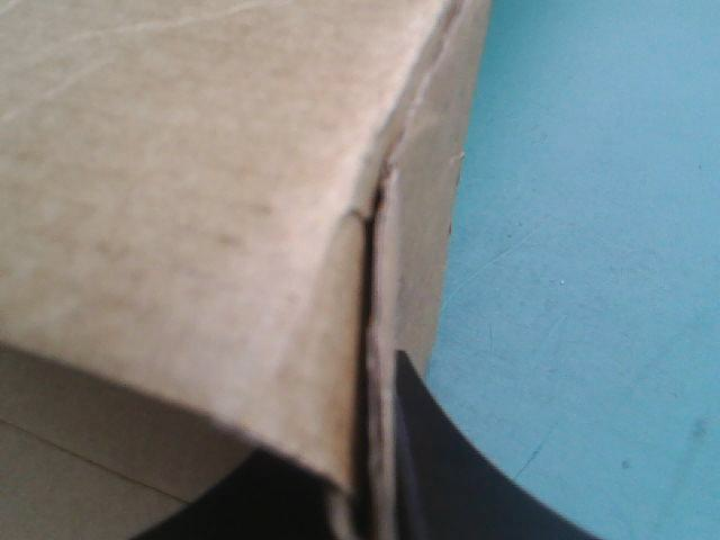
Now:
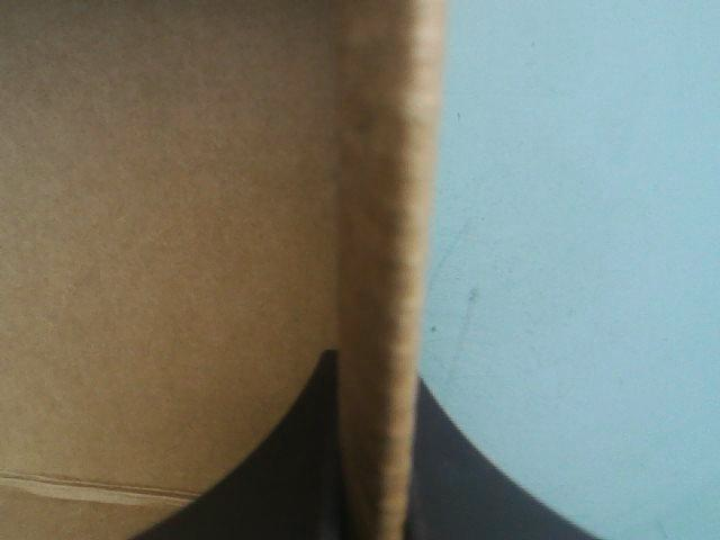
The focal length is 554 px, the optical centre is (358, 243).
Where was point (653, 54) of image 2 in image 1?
out of view
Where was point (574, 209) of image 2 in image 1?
out of view
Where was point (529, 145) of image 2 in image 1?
out of view
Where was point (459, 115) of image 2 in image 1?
[690, 171]
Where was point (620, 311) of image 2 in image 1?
out of view
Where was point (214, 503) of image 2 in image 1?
on the gripper
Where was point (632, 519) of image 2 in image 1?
out of view
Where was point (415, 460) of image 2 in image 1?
on the gripper
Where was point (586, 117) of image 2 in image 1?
out of view
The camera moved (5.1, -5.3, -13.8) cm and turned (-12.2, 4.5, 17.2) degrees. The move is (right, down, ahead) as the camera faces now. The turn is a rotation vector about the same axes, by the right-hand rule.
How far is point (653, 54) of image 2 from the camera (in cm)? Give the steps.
In image 1: out of view, so can't triangulate
Depth by eye ≈ 44.9 cm
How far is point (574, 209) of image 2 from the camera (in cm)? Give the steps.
In image 1: out of view, so can't triangulate
Depth by eye ≈ 41.7 cm
